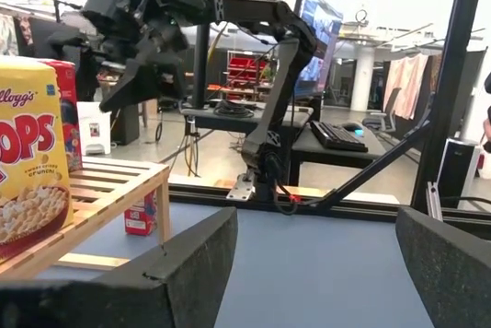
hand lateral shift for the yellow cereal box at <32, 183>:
left by 187 mm
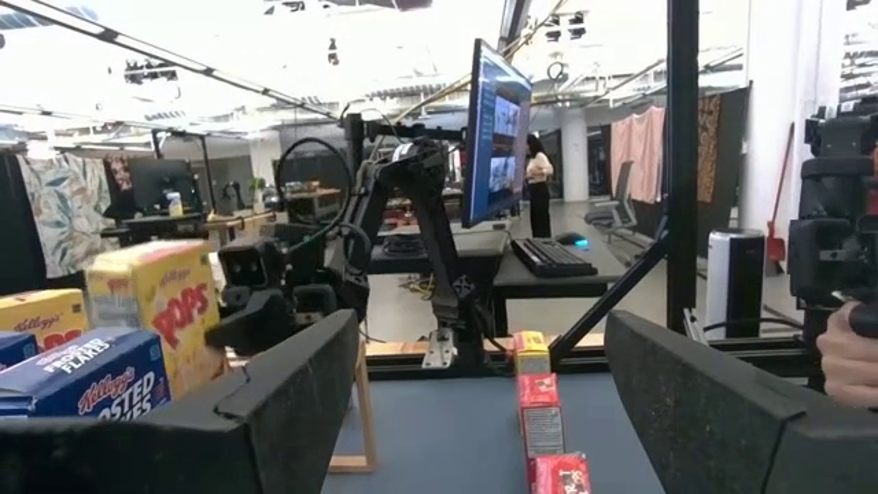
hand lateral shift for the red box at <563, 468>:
right by 85 mm
